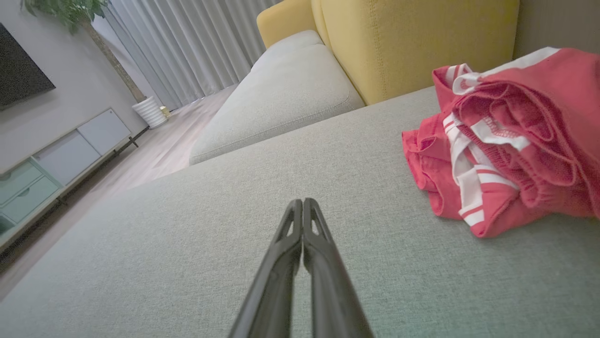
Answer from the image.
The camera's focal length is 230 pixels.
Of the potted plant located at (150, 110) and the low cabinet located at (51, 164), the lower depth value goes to the low cabinet.
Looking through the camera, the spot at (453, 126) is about 0.23 m away.
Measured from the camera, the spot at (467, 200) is 0.19 m away.
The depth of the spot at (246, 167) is 0.39 m.
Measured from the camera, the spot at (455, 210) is 0.19 m away.
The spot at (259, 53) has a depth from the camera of 3.43 m.
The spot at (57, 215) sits 1.90 m from the camera.
